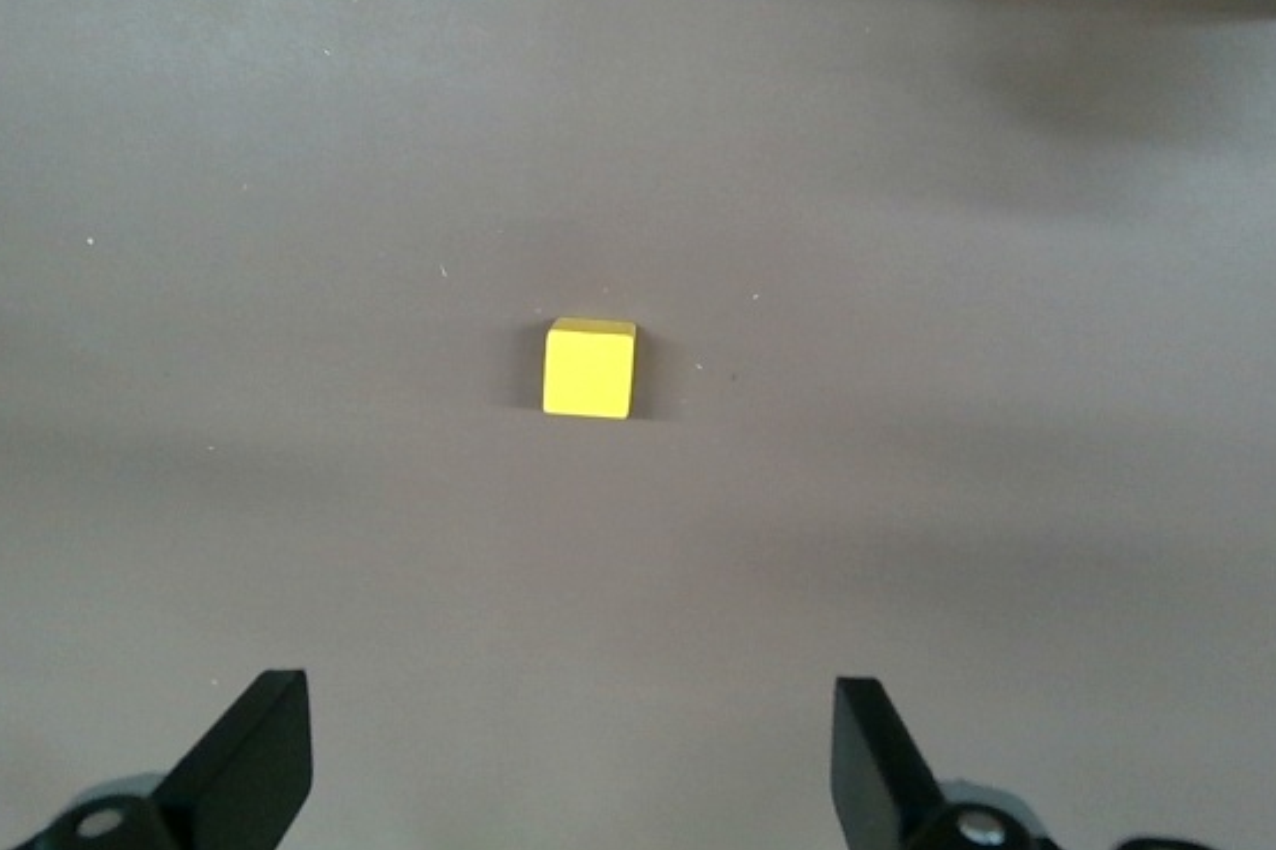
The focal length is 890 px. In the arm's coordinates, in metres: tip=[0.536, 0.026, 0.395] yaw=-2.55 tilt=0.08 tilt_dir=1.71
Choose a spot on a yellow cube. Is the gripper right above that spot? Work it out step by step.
Yellow cube: at (593, 372)
Where the gripper would land: (635, 363)
Gap right in the picture ~ -0.024 m
Gap up in the picture ~ -0.005 m
Picture right, in the arm's axes = (cos(yaw), sin(yaw)) = (cos(-2.55), sin(-2.55)) = (-0.830, -0.558)
Picture up, in the arm's axes = (-sin(yaw), cos(yaw)) = (0.558, -0.830)
Move = gap right * picture right + gap up * picture up = -0.024 * (-0.830, -0.558) + (-0.005) * (0.558, -0.830) = (0.017, 0.018) m
Goal = tip + move = (0.536, 0.026) + (0.017, 0.018) = (0.553, 0.044) m
Length of the move = sqrt(0.017**2 + 0.018**2) = 0.025 m
Lined up (within 0.02 m)? 0.025 >= 0.02, so no
